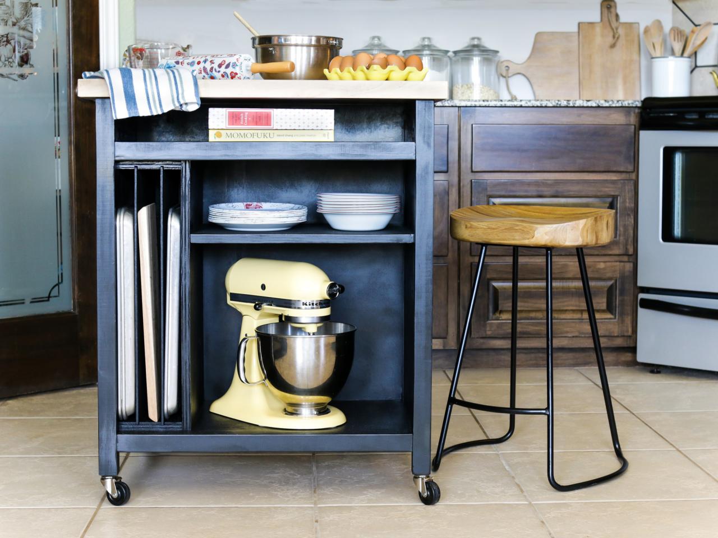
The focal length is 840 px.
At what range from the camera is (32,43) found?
109 inches

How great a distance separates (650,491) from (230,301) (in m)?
1.09

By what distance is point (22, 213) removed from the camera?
2.80 meters

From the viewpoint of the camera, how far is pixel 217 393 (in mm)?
2201

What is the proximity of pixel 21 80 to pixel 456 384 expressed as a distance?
179 cm

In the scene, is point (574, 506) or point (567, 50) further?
point (567, 50)

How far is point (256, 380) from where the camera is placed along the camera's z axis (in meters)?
2.01

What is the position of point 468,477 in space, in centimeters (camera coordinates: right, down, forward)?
(27, 51, 203)

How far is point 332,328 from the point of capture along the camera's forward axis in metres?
2.05

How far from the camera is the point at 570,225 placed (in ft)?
5.94

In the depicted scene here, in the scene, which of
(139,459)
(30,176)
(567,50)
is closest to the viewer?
(139,459)

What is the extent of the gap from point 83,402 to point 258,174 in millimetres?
1091

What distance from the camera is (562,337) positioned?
10.5 ft

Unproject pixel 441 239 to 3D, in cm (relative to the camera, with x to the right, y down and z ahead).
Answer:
(31, -11, 312)

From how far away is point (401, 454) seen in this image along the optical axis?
219cm

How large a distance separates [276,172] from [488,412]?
1037 mm

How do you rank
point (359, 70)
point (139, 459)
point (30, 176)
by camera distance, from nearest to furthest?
point (359, 70)
point (139, 459)
point (30, 176)

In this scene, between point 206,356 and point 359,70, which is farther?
point 206,356

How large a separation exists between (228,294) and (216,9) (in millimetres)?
1934

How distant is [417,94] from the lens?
5.76ft

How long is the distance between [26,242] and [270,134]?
1.40 meters

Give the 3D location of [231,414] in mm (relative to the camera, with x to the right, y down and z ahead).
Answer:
(-301, 345, 1982)

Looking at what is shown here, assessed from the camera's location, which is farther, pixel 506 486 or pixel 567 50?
pixel 567 50
